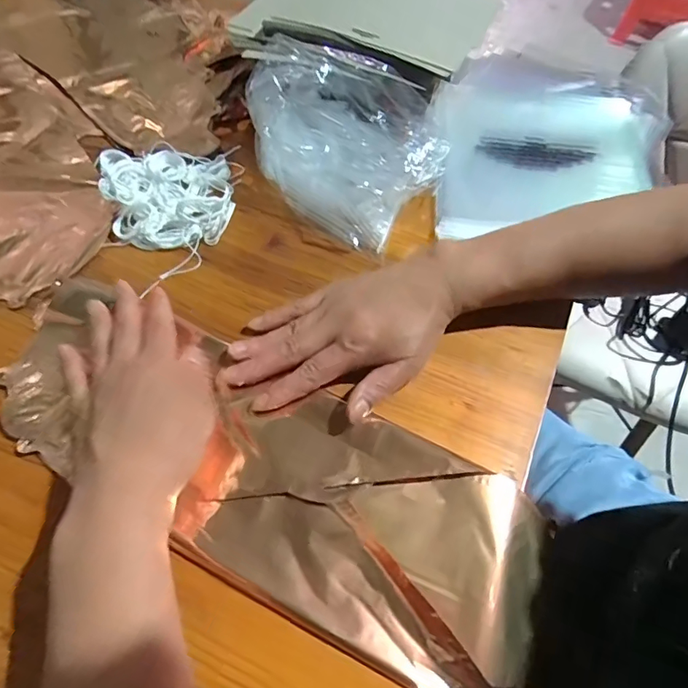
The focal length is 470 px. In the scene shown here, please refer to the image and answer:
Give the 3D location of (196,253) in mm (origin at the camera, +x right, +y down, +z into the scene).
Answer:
(-126, -77, 398)

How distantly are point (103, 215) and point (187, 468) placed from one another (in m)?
0.27

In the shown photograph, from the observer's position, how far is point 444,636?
25.6 cm

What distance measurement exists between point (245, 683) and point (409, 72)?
1.592 ft

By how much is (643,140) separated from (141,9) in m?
0.62

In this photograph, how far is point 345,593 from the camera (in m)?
0.27

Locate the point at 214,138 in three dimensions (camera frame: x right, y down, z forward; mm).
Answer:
(-128, -202, 460)

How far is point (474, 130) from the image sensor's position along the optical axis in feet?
1.55

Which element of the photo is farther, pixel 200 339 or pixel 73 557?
pixel 200 339

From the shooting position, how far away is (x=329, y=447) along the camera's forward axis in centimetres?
31.2

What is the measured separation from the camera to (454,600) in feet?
0.88

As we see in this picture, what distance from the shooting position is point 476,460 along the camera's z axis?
313 millimetres

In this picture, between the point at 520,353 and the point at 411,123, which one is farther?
the point at 411,123

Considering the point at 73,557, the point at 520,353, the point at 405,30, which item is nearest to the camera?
the point at 73,557

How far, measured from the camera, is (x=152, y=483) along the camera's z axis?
24.1 centimetres

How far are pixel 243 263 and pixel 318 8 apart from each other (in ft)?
1.41

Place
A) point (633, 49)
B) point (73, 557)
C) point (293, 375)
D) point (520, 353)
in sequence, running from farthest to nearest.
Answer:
point (633, 49)
point (520, 353)
point (293, 375)
point (73, 557)

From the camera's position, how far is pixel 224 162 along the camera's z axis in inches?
17.49

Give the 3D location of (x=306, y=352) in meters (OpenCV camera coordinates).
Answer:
(-0.026, 0.006, 0.326)

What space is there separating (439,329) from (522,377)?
0.07 meters

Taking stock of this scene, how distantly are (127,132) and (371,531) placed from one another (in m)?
0.44

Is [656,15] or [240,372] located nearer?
[240,372]

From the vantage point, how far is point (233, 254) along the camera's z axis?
399 mm
